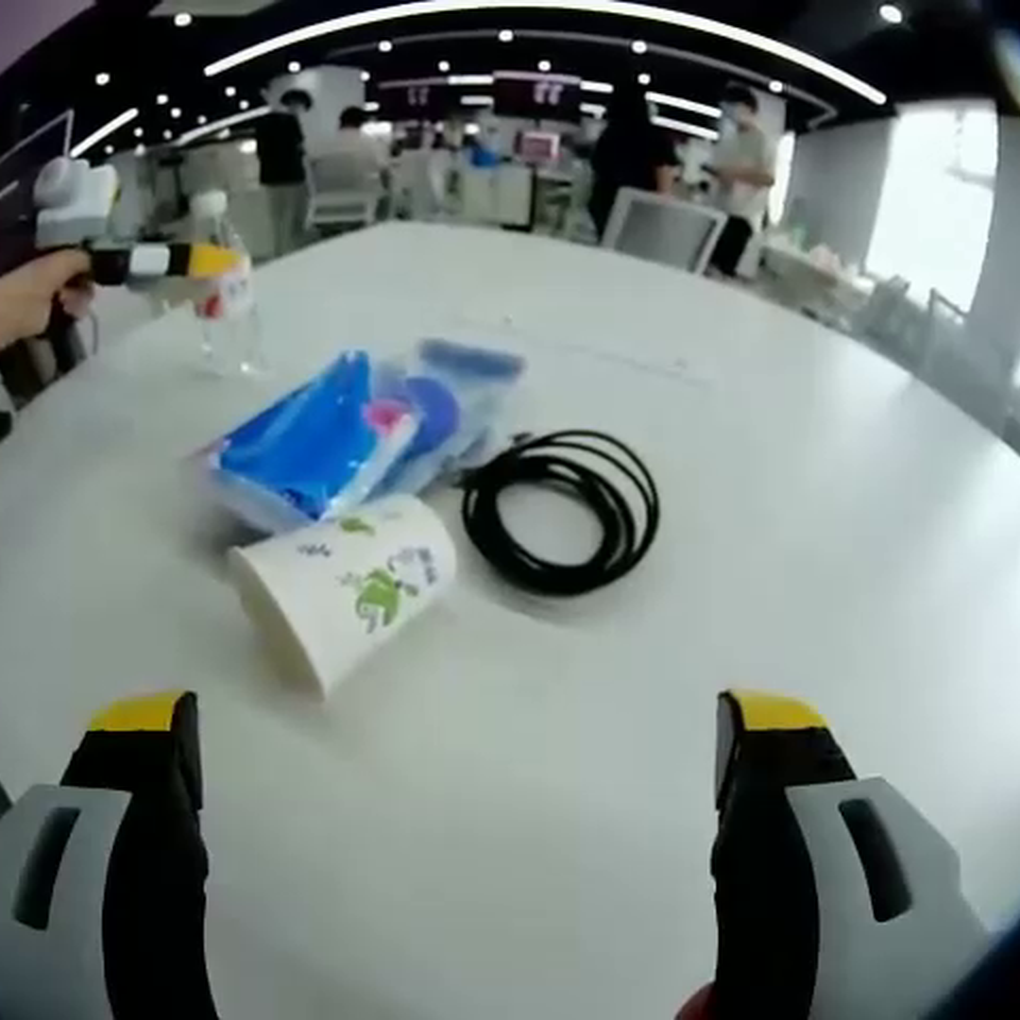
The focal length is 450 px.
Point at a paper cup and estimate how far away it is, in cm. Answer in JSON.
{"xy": [328, 589], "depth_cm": 15.0}
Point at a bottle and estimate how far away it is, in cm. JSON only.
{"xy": [228, 319], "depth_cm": 33.6}
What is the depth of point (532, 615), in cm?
21.1
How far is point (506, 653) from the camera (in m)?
0.196
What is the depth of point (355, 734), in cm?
16.6
